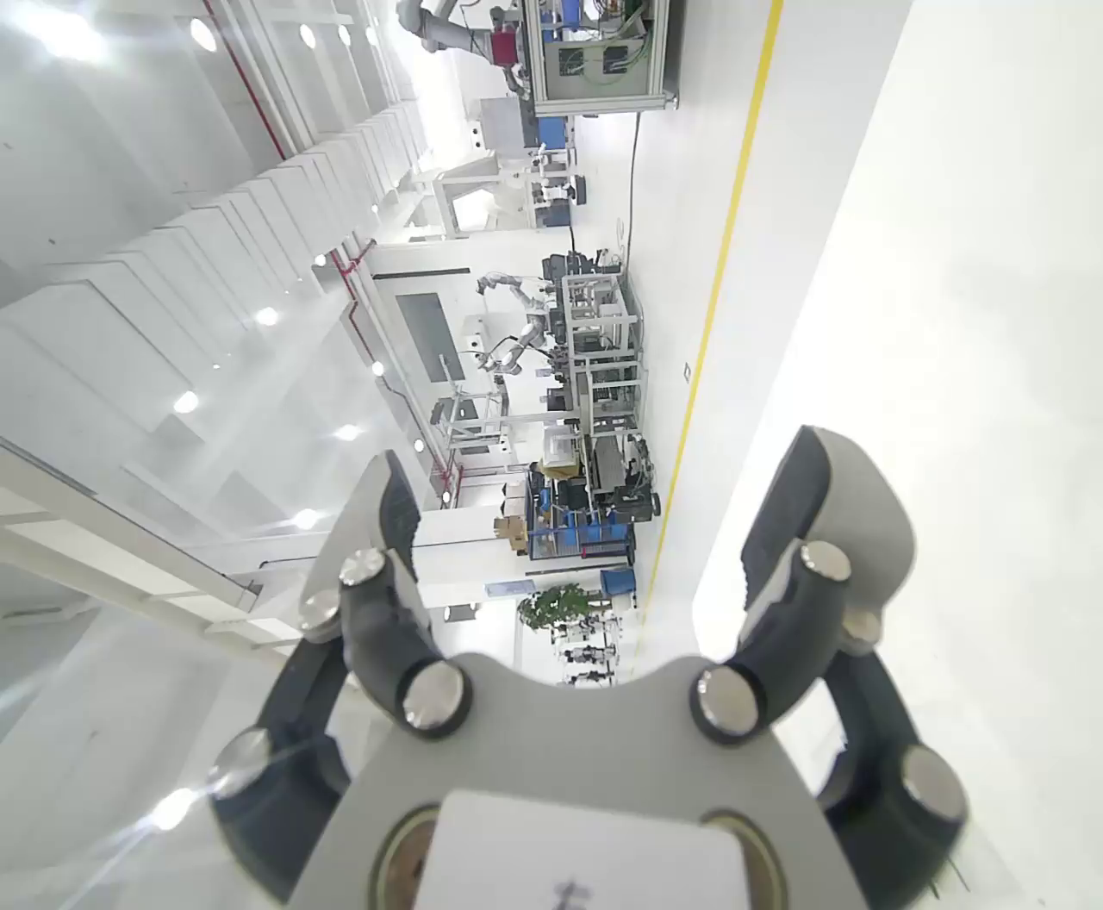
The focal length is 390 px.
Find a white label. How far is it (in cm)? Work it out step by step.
Location: (500, 851)
Edges: (430, 850), (740, 850)
Span in pixels = 740 − 430 = 310 px
True span ≈ 3.4 cm
Distance from the camera = focal length × true span / span in pixels = 390 × 3.4 / 310 = 4.3 cm
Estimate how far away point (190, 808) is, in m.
2.951
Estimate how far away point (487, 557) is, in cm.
578.4
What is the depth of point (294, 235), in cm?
388.0
